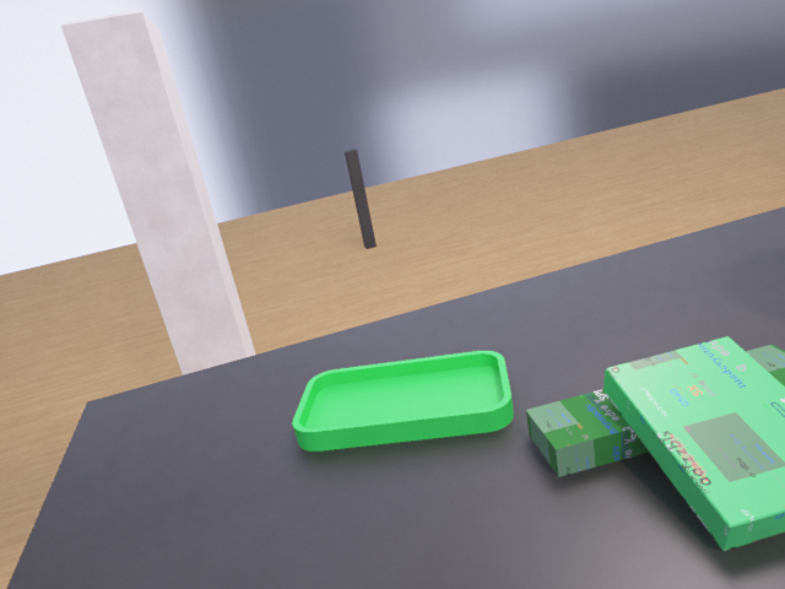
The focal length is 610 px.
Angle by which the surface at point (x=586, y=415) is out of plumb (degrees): 90
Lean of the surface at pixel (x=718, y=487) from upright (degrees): 76
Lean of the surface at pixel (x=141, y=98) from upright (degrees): 0
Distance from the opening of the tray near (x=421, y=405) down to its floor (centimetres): 0.8
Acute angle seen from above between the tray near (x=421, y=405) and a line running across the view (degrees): 4
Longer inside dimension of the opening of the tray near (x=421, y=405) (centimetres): 10.4
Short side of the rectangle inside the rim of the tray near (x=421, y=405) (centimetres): 5.6
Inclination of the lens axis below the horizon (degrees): 21
